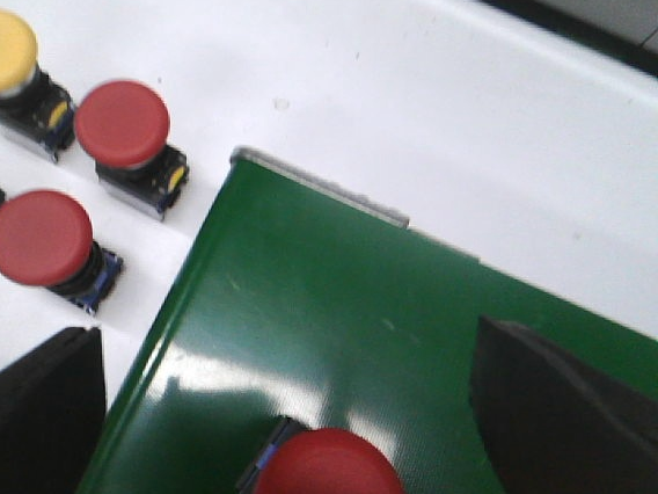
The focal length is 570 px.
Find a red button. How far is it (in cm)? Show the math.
Pixel: (327, 482)
Edges: (257, 481), (400, 481)
Size in the image = 400 − 257 = 143 px
True size ≈ 3.5 cm
Distance = focal length × true size / size in the image = 570 × 3.5 / 143 = 14.0 cm
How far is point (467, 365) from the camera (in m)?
0.22
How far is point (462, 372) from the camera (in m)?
0.22
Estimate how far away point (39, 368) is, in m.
0.09
